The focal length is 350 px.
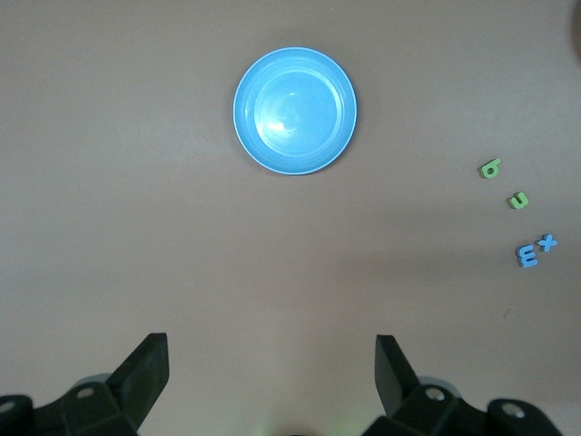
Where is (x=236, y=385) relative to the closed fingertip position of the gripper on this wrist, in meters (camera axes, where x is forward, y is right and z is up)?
(0.508, -0.099, -0.252)

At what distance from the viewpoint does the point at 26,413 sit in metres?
0.098

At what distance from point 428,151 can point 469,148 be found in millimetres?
69

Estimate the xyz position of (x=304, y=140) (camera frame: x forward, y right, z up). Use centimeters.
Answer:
(58.9, 1.9, 13.6)

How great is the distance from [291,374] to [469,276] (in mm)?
371

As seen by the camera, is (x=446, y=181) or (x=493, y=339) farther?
(x=493, y=339)

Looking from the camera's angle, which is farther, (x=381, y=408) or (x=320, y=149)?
(x=381, y=408)

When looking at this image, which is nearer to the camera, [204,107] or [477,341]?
[204,107]

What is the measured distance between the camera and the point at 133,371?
0.119 meters

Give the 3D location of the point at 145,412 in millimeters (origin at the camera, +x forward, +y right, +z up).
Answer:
(128, -54, -70)

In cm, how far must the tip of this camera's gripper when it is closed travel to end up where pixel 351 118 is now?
47.6

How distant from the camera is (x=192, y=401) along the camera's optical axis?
2.238 feet

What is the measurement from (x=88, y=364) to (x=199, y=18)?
669mm

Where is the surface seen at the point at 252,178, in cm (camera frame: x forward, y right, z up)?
(61.0, -7.0, 7.5)

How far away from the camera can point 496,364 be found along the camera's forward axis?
639mm

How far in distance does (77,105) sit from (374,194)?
1.761ft

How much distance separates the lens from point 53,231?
64.2 centimetres

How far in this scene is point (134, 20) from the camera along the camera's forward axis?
0.580 meters

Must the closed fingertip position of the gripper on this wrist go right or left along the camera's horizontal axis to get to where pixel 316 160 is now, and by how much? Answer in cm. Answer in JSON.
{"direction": "right", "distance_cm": 4.9}

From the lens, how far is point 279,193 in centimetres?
61.1

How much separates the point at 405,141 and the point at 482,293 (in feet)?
0.996

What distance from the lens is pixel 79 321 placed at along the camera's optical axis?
2.189ft

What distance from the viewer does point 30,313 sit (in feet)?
2.197

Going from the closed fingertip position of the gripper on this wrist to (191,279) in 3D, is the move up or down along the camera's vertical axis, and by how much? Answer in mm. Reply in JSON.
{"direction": "down", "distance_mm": 43}

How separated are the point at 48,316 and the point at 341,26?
747mm
